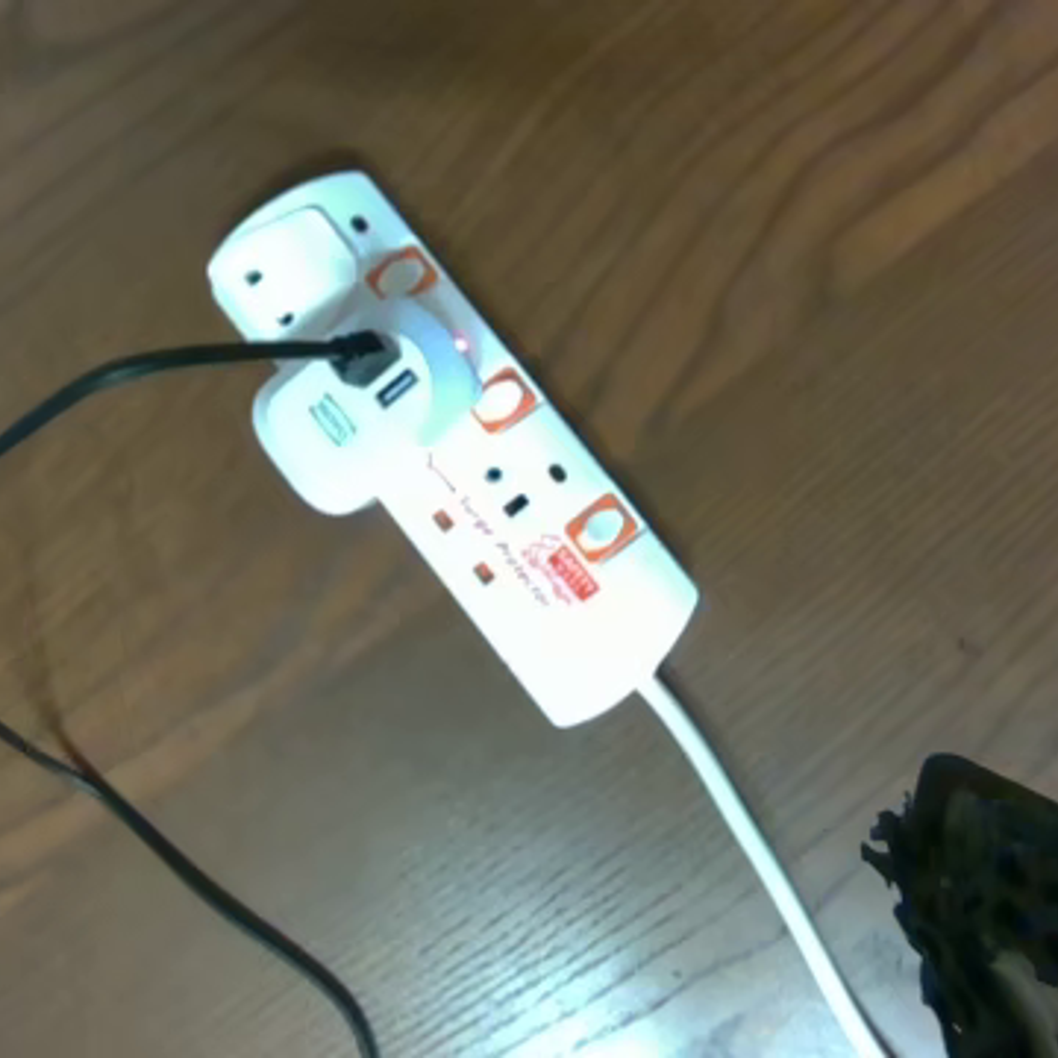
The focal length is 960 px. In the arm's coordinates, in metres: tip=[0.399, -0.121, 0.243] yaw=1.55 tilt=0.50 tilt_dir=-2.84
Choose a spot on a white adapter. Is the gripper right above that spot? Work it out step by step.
White adapter: at (436, 439)
Going straight down, the gripper lands at: (510, 657)
Error right in the image: about -0.021 m
Error up in the image: about 0.071 m
Image right, in the arm's axes = (cos(yaw), sin(yaw)) = (cos(1.55), sin(1.55)) = (0.021, 1.000)
Image up, in the arm's axes = (-sin(yaw), cos(yaw)) = (-1.000, 0.021)
Move = error right * image right + error up * image up = -0.021 * (0.021, 1.000) + 0.071 * (-1.000, 0.021) = (-0.071, -0.020) m
New position = tip + move = (0.399, -0.121) + (-0.071, -0.020) = (0.328, -0.141) m
Length of the move = sqrt((-0.071)^2 + (-0.020)^2) = 0.074 m
Lined up (within 0.02 m)? 0.074 >= 0.02, so no
